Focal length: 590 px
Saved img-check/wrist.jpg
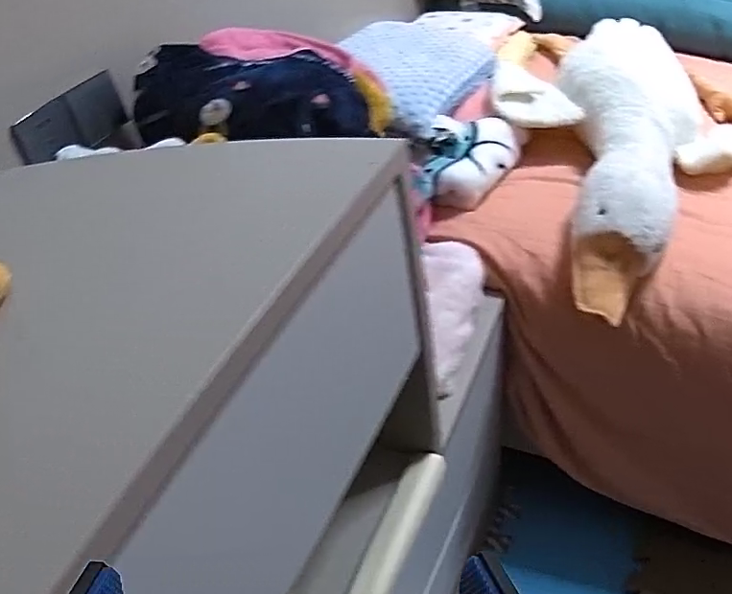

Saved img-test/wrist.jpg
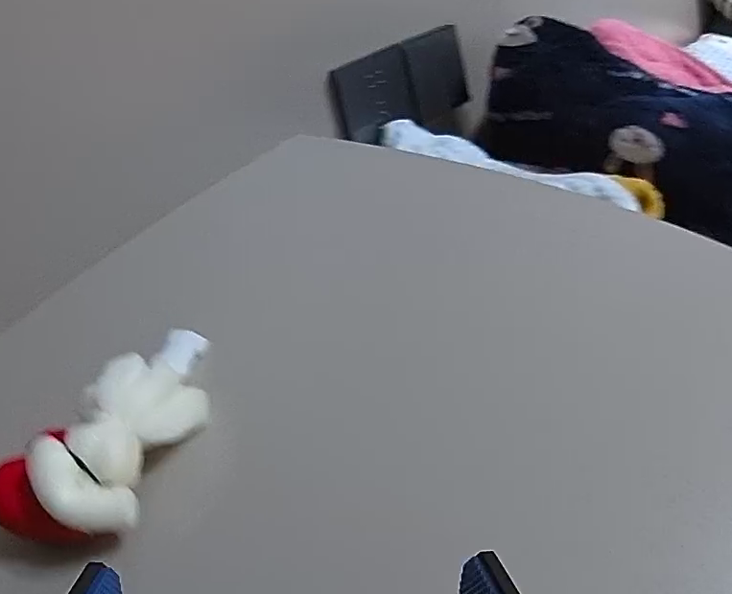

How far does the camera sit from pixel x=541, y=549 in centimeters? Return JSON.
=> {"estimate_cm": 16.0}
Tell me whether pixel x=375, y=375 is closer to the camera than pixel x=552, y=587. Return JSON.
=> {"estimate": false}
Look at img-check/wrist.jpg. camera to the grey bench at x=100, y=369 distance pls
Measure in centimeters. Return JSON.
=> {"estimate_cm": 24.4}
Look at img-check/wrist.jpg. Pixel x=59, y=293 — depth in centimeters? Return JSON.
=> {"estimate_cm": 30.8}
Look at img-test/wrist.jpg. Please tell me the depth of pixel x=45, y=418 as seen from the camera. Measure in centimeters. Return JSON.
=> {"estimate_cm": 24.3}
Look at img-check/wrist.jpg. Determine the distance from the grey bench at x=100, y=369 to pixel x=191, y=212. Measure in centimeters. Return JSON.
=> {"estimate_cm": 13.8}
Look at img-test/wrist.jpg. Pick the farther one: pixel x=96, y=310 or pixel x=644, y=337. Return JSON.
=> {"estimate": "pixel x=96, y=310"}
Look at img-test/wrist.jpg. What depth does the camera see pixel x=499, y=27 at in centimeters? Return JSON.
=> {"estimate_cm": 61.2}
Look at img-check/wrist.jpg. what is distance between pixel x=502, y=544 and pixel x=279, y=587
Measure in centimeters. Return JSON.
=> {"estimate_cm": 70.7}
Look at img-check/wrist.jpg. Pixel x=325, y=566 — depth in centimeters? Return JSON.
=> {"estimate_cm": 48.3}
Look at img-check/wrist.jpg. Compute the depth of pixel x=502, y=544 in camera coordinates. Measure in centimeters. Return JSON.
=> {"estimate_cm": 90.8}
